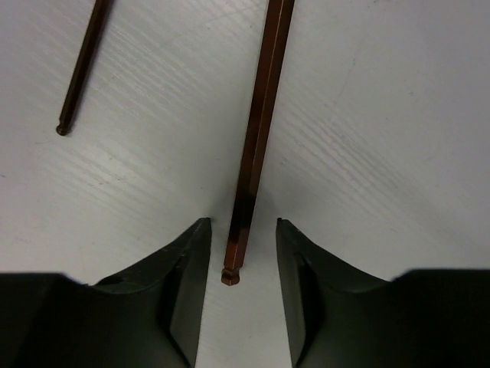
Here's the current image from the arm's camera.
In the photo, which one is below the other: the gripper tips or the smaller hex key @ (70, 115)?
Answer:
The gripper tips.
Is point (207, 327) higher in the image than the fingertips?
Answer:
No.
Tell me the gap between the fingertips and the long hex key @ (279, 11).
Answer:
Roughly 9.4 centimeters.
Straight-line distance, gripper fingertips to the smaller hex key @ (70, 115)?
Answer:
Roughly 9.2 centimeters.
